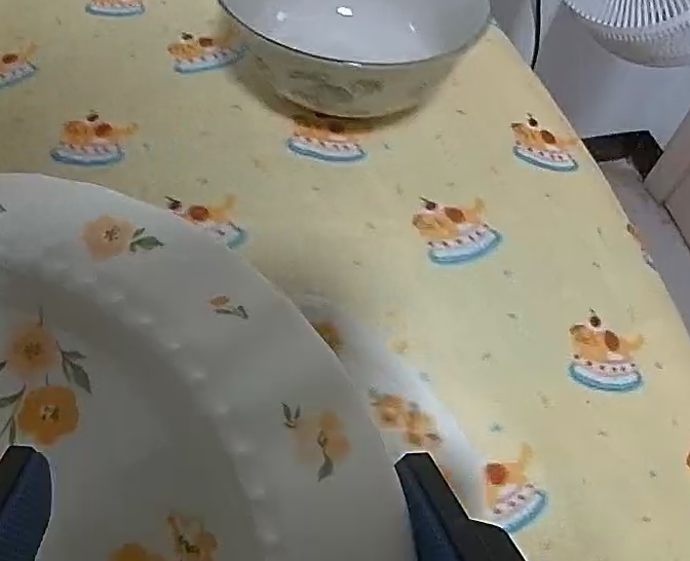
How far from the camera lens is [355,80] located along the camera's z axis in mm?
242

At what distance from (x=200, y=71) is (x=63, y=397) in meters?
0.232

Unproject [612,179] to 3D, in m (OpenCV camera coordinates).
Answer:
(0.596, -0.219, 1.298)

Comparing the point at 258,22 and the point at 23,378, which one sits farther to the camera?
the point at 258,22

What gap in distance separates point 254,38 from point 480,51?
16.6cm

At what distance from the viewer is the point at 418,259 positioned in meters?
0.272

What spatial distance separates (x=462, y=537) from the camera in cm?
9.1

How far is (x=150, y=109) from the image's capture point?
11.69 inches

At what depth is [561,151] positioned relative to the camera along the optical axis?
1.045 feet

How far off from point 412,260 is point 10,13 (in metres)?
0.286

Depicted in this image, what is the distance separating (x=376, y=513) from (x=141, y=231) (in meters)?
0.075

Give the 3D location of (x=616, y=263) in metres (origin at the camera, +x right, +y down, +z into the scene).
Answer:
(0.133, -0.009, 0.287)

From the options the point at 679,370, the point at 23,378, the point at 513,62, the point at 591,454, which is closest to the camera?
the point at 23,378

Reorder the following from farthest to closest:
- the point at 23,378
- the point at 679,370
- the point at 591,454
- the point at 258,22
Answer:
the point at 258,22
the point at 679,370
the point at 591,454
the point at 23,378

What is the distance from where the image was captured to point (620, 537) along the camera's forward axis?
0.223 meters

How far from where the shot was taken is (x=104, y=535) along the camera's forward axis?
118mm

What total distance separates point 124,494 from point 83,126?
0.224 meters

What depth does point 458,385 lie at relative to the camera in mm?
246

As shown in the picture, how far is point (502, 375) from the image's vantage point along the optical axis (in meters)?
0.251

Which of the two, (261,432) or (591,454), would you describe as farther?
(591,454)

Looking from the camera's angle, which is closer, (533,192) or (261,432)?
(261,432)

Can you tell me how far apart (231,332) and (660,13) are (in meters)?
0.573

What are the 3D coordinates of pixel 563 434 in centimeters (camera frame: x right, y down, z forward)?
(9.0, 6.0, 24.2)
